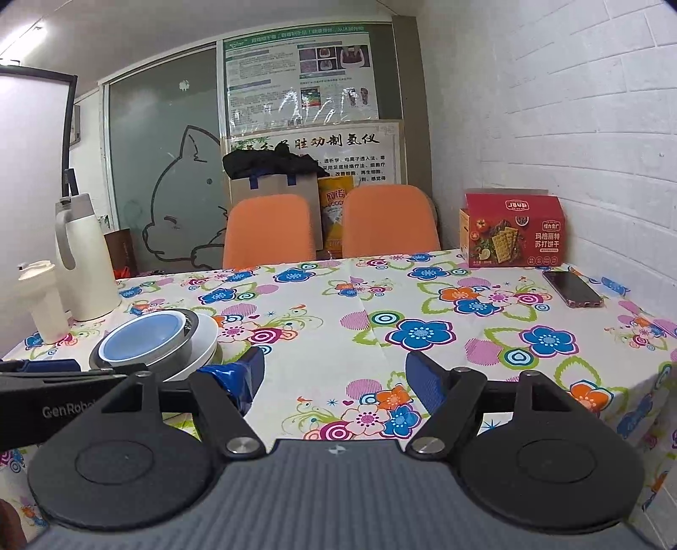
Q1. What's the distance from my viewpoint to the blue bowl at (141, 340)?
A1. 34.0 cm

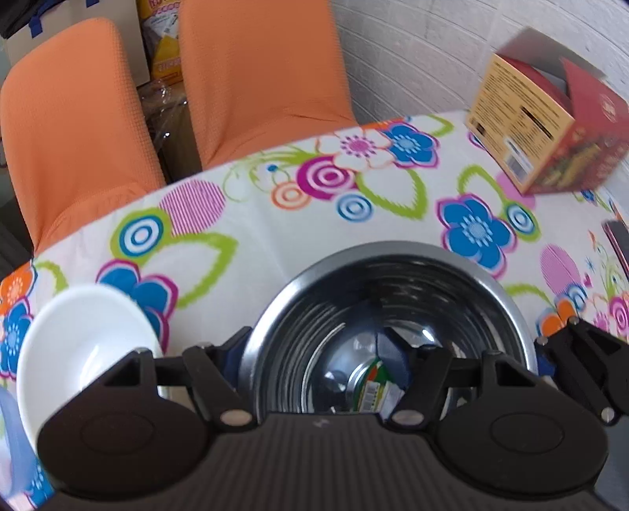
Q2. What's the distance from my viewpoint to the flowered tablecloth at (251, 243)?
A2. 20.1 cm

